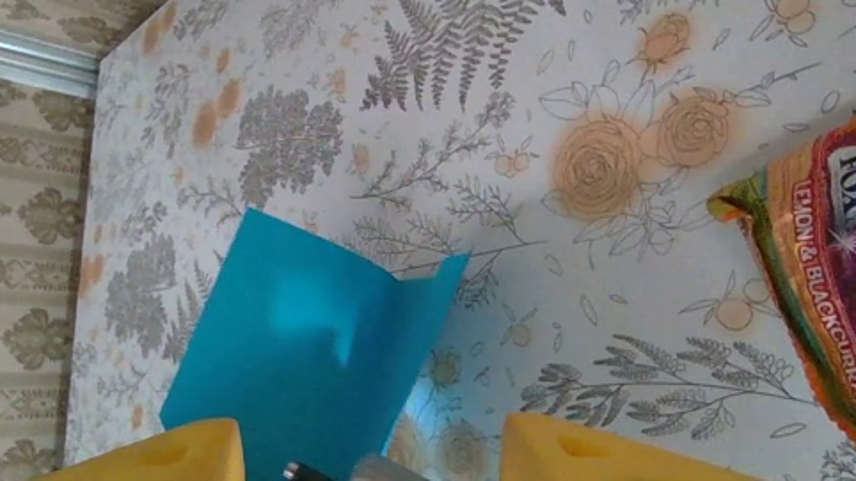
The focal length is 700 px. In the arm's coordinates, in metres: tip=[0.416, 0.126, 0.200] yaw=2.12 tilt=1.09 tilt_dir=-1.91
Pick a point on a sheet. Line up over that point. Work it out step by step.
Sheet: at (297, 355)
Going straight down, the gripper lands at: (845, 424)
Gap right in the picture ≈ -0.189 m
Gap up in the picture ≈ 0.032 m
Picture right, in the arm's axes = (cos(yaw), sin(yaw)) = (cos(2.12), sin(2.12)) = (-0.522, 0.853)
Picture up, in the arm's axes = (-sin(yaw), cos(yaw)) = (-0.853, -0.522)
Move = gap right · picture right + gap up · picture up = -0.189 · (-0.522, 0.853) + 0.032 · (-0.853, -0.522) = (0.071, -0.178) m
Target = tip + move = (0.416, 0.126) + (0.071, -0.178) = (0.487, -0.052) m
Distance to move = √(0.071² + (-0.178)²) = 0.192 m
Lined up to begin with (within 0.02 m)? 0.192 ≥ 0.02, so no
